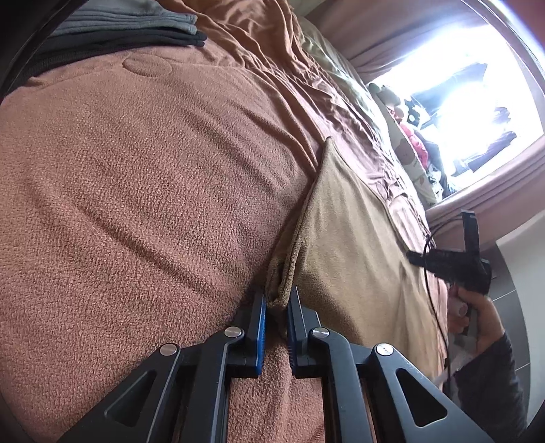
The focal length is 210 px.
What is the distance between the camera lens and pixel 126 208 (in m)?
0.089

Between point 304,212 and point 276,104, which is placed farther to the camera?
point 276,104

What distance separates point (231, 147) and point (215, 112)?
0.046 metres

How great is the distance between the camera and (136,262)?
0.084 metres

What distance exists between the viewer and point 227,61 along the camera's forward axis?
246mm

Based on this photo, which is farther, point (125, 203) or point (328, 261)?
point (328, 261)

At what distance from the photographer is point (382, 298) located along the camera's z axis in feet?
0.721

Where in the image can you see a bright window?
(459, 85)

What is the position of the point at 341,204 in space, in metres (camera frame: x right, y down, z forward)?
(0.078, -0.034, 0.229)

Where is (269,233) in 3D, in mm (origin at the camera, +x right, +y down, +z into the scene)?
(-3, -1, 155)

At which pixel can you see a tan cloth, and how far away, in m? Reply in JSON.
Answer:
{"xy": [347, 245], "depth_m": 0.204}

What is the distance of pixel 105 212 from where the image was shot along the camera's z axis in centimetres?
7.8

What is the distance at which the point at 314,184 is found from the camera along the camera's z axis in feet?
0.674

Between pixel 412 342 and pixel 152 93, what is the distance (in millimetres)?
463

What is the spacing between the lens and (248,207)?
15.2 centimetres

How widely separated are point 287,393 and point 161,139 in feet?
0.603

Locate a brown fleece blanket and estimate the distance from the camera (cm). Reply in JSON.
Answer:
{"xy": [136, 170], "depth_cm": 9.9}

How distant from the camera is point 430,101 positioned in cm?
121.3

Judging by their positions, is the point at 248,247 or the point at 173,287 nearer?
the point at 173,287

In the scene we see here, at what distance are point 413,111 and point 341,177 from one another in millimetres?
2125
